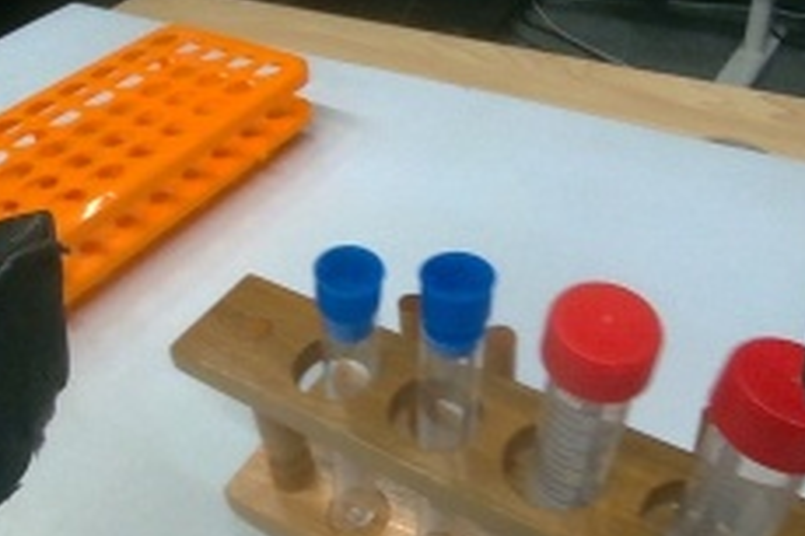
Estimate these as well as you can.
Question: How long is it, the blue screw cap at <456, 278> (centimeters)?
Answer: 2.2 cm.

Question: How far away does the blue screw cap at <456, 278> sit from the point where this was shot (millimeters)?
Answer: 164 mm.

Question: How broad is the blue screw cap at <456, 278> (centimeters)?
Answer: 1.4 cm.

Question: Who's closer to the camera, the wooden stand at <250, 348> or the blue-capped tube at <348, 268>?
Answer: The blue-capped tube.

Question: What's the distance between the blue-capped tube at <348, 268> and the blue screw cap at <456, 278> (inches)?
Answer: 1.0 in.

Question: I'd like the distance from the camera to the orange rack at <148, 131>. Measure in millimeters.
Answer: 385 mm.

